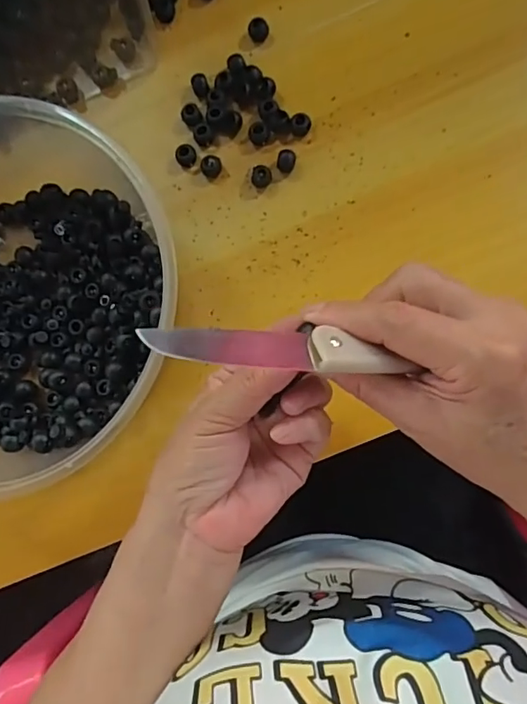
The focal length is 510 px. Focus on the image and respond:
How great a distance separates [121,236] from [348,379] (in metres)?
0.21

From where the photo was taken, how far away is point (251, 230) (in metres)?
0.38

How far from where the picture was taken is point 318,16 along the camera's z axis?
390mm

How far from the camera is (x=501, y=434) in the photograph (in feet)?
0.68

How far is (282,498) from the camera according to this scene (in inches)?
10.20

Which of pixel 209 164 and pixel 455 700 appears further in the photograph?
pixel 209 164

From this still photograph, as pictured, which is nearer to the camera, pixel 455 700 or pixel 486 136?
pixel 455 700

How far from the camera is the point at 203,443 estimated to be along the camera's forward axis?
242 mm

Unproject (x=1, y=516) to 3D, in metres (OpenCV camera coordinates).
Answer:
(-0.205, 0.129, 0.397)

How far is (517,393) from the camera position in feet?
0.65

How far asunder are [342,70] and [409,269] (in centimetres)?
24.1

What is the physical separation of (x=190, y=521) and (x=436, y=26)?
38.7 centimetres

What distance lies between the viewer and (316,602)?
0.30 m

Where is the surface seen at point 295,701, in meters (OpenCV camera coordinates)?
(0.014, 0.152, 0.221)

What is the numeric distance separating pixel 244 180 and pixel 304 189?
0.153ft

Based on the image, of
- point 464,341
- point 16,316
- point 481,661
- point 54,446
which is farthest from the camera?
point 16,316

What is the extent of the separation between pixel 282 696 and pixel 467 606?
11.4 centimetres

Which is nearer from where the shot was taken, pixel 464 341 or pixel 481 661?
pixel 464 341

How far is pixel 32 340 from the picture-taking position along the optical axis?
371 millimetres

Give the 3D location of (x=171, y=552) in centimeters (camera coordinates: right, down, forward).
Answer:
(-4.4, 9.7, 24.7)

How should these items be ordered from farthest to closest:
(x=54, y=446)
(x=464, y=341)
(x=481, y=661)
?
1. (x=54, y=446)
2. (x=481, y=661)
3. (x=464, y=341)

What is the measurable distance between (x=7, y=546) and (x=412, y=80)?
0.47m

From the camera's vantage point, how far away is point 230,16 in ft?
1.32
